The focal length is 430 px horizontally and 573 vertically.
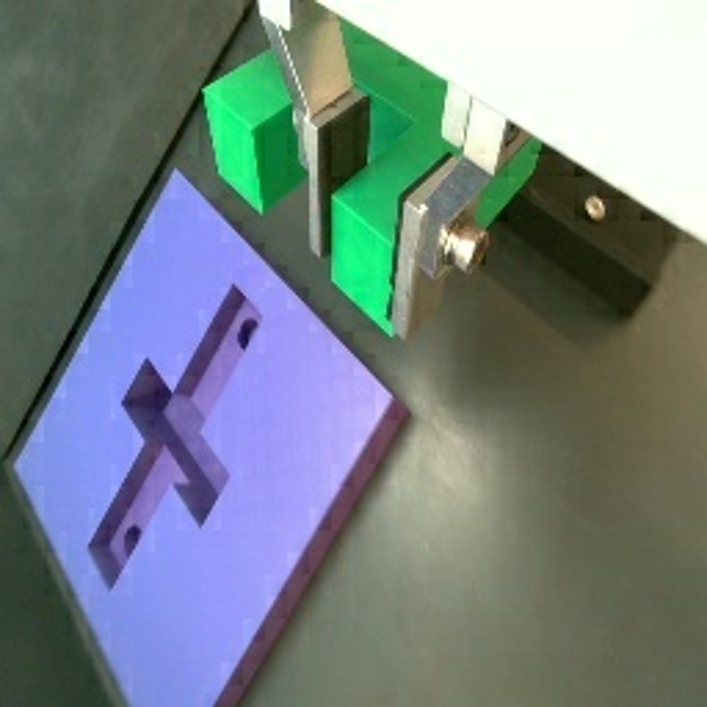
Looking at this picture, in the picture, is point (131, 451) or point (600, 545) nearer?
point (600, 545)

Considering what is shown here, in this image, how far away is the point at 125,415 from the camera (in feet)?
1.063

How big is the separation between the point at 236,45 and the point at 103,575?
37.1cm

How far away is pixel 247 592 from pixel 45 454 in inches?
7.97

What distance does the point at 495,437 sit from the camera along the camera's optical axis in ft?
0.936

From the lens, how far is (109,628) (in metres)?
0.300

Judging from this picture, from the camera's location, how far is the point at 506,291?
0.298 meters

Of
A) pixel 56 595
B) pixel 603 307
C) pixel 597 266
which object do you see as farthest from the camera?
pixel 56 595

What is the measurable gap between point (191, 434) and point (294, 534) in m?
0.131

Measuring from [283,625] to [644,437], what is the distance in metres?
0.255

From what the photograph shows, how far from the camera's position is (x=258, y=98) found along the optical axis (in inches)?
6.92

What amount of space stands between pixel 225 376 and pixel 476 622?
8.43 inches

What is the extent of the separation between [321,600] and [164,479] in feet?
0.448

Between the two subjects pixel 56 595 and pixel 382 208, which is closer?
pixel 382 208

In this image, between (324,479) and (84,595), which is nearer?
(324,479)

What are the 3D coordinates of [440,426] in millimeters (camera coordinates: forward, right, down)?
(298, 66, 36)

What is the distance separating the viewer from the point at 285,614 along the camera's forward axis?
0.992ft

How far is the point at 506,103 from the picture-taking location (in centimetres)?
7.3

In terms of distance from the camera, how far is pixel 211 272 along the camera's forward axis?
0.318 meters

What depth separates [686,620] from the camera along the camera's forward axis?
23.7cm

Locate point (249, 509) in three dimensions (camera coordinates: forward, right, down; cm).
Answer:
(27.8, -6.1, 7.4)

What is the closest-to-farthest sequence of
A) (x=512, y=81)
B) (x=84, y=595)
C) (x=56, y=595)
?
(x=512, y=81) < (x=84, y=595) < (x=56, y=595)

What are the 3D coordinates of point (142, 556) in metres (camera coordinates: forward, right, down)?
(0.300, -0.142, 0.105)
